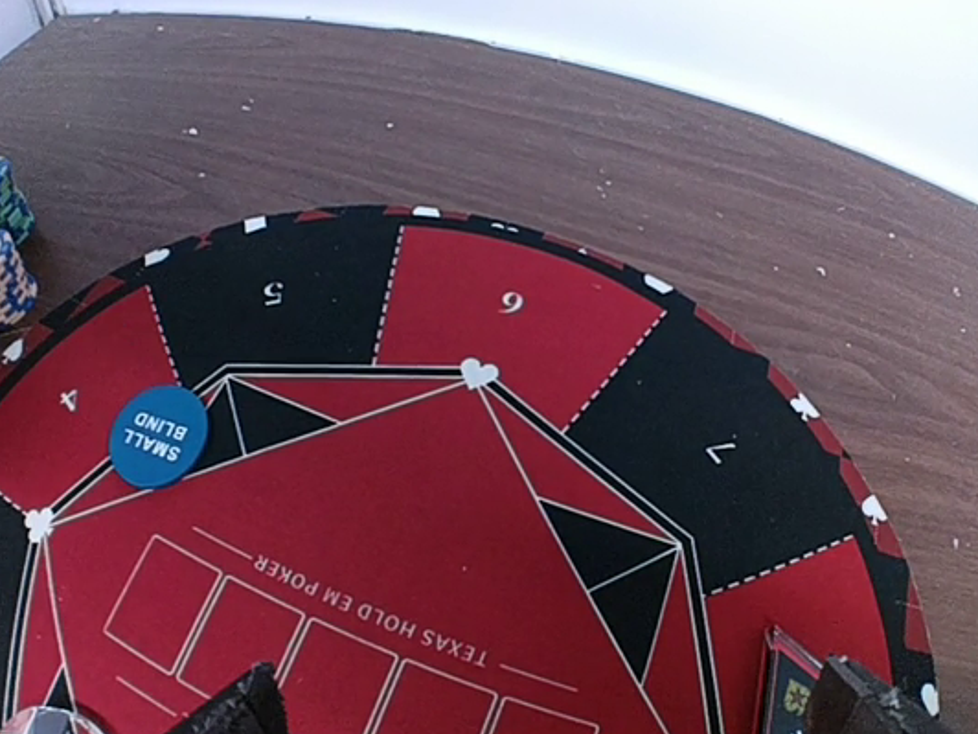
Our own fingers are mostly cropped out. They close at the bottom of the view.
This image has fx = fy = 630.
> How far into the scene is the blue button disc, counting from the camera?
0.230 metres
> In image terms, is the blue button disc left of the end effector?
yep
